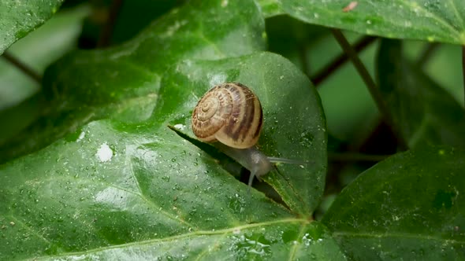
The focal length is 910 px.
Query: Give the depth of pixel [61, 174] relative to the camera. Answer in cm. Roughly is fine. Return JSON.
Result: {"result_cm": 21}
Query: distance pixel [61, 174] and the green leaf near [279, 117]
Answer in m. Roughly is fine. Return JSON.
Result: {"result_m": 0.05}
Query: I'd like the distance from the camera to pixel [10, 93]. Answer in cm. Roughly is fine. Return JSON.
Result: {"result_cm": 33}
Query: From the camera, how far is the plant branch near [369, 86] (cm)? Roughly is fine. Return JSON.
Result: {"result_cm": 25}
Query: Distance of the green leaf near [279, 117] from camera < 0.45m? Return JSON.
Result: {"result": true}
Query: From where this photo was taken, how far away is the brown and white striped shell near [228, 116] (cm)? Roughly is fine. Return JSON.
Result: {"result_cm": 23}
